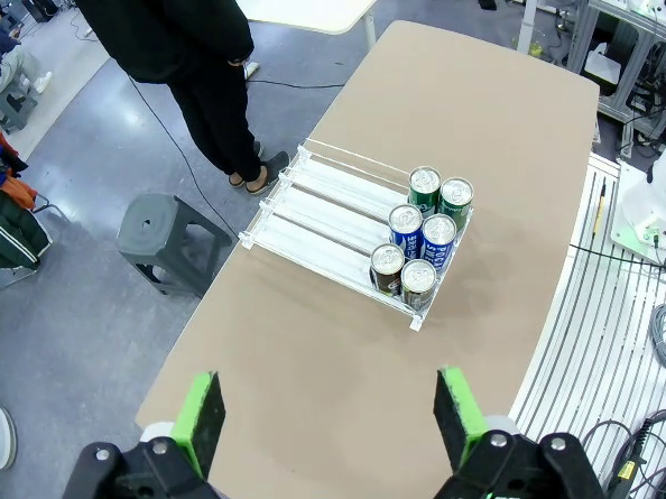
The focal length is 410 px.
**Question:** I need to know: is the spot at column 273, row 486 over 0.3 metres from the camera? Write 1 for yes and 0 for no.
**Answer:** 1

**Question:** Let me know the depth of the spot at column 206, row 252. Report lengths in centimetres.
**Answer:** 182.2 centimetres

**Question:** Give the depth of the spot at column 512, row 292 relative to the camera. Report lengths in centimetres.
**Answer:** 66.9 centimetres

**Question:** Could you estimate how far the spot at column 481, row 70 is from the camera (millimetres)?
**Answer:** 881 millimetres

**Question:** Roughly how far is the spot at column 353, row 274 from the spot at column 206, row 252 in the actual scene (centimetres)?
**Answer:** 126.2 centimetres

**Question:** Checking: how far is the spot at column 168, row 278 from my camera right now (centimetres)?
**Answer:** 178.9 centimetres

